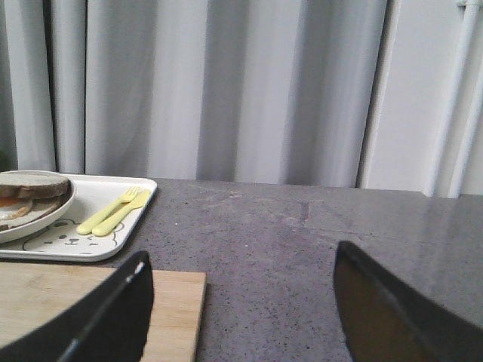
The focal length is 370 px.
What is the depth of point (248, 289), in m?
0.42
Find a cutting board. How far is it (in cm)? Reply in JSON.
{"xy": [38, 290], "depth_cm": 37.1}
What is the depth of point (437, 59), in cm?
66.5
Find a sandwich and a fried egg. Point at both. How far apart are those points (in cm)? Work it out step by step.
Sandwich: at (32, 195), depth ≈ 49.7 cm
Fried egg: at (13, 207), depth ≈ 50.3 cm
Gap across the image ≈ 3.3 cm
Depth gap = 50.3 - 49.7 = 0.6 cm
Straight-line distance = √(gap across the image² + depth gap²) = √(3.3² + 0.6²) = 3.4 cm
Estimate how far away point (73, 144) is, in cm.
72.8
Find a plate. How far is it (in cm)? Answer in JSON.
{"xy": [26, 229], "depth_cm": 46.9}
